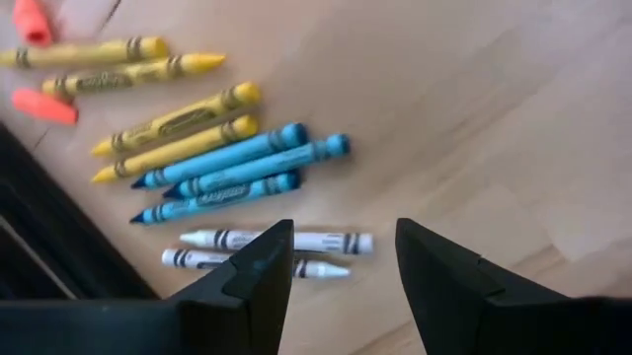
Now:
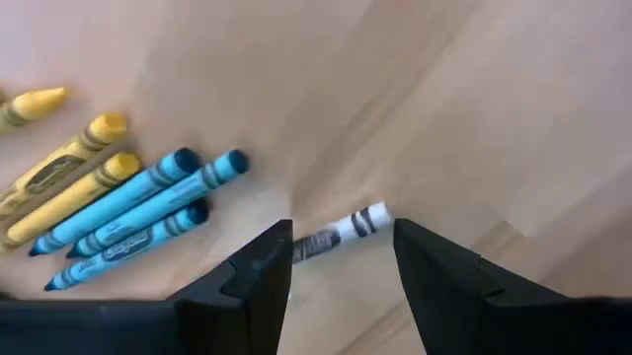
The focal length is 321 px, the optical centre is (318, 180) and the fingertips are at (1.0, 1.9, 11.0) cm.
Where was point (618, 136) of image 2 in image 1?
out of view
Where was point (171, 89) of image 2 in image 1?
[307, 75]
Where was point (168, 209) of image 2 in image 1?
[273, 170]
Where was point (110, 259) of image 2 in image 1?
[201, 205]
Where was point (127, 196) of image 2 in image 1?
[241, 152]
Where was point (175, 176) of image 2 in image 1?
[289, 143]
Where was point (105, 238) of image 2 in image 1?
[206, 184]
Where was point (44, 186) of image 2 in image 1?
[174, 130]
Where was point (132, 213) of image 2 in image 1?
[241, 167]
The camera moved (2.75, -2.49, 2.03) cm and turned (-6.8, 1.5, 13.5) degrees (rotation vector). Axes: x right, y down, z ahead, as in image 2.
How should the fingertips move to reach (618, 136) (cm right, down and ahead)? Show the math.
Same point in image 1: out of view, so can't triangulate
Depth by eye ≈ 9.1 cm
Right of the camera = (x - centre x) * depth / focal length = (618 - 318) * 9.1 / 321 = 8.5 cm
Down from the camera = (y - centre y) * depth / focal length = (136 - 180) * 9.1 / 321 = -1.2 cm
From the fingertips = (right, down, depth) - fingertips = (8.5, -1.2, 9.1) - (1.0, 1.9, 11.0) = (7.5, -3.1, -1.9) cm
Is that point where the fingertips would close? no
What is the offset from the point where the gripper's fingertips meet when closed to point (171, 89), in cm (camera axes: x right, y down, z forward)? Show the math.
Same point in image 1: (307, 75)
Lens distortion: small
With the camera's turn undone = (307, 75) rotated by (6.8, -1.5, -13.5) degrees = (268, 38)
Shift in x = 268 - 171 = 97 px
Pixels from centre = 268 - 318 = -50 px
Depth = (focal length * move right - pixels from centre * move ahead) / shift = (321 * 2.75 - (-50) * 2.03) / 97 = (882.75 - (-101.5)) / 97 = 984.25 / 97 = 10.1 cm
Right of the camera = (x - centre x) * depth / focal length = (171 - 318) * 10.1 / 321 = -4.6 cm
Down from the camera = (y - centre y) * depth / focal length = (89 - 180) * 10.1 / 321 = -2.9 cm
From the fingertips = (right, down, depth) - fingertips = (-4.6, -2.9, 10.1) - (1.0, 1.9, 11.0) = (-5.6, -4.8, -0.9) cm
Is that point where the fingertips would close? no
